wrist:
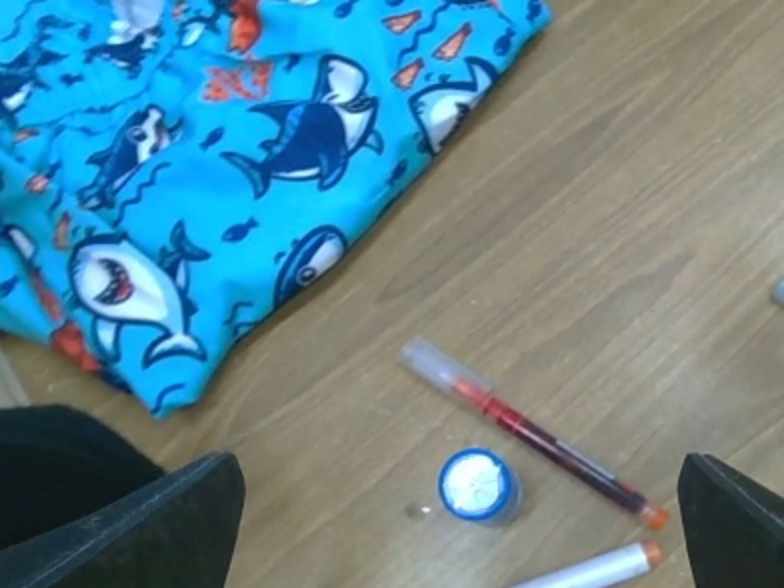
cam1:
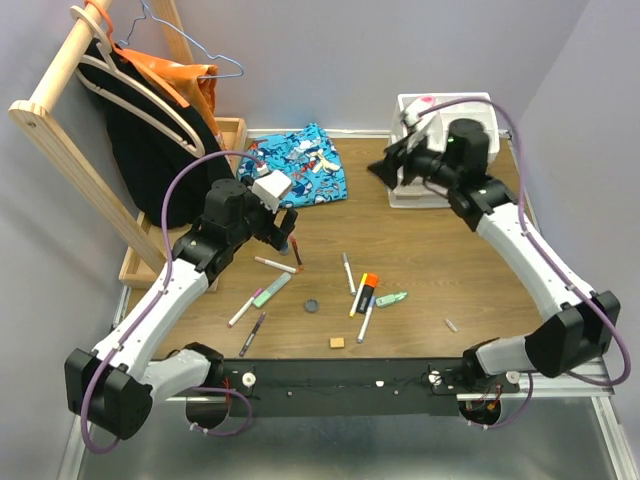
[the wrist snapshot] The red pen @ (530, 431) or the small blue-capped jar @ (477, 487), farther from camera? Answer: the red pen
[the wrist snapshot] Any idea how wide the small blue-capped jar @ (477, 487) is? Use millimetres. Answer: 31 millimetres
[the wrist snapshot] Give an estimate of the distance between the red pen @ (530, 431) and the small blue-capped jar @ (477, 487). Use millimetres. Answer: 61 millimetres
